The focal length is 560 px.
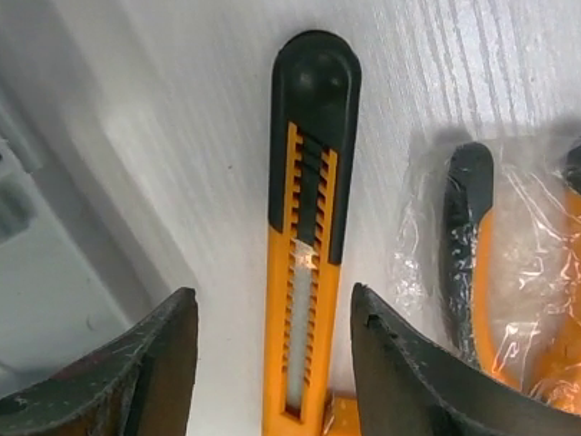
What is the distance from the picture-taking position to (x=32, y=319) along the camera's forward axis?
0.647 ft

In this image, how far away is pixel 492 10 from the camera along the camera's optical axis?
0.162 m

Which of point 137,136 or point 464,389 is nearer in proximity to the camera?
point 464,389

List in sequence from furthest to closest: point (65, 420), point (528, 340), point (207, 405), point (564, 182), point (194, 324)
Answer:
point (207, 405), point (528, 340), point (564, 182), point (194, 324), point (65, 420)

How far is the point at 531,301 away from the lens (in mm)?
183

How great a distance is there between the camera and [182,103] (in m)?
0.174

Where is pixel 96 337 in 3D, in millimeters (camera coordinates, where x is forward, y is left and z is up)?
(202, 70, -43)

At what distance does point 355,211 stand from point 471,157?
0.134 feet

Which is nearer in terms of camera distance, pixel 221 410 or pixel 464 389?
pixel 464 389

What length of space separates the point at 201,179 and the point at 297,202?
34 millimetres

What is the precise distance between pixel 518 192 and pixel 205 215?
0.324 ft

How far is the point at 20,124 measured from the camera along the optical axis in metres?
0.157

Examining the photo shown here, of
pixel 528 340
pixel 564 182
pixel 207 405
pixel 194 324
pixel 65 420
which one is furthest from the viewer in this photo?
pixel 207 405

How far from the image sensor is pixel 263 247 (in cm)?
19.1

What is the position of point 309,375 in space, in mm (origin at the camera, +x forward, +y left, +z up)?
(198, -7, -55)

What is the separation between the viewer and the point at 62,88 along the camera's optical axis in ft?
0.566

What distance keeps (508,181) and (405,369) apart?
9.5 centimetres

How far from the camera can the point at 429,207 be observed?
0.184 metres

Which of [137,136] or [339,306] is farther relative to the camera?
[339,306]

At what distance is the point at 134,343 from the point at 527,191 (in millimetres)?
123

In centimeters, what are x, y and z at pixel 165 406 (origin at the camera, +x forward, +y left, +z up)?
(10.3, 2.3, -3.5)

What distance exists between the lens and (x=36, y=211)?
179 millimetres

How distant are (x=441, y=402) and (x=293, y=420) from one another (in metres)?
0.139
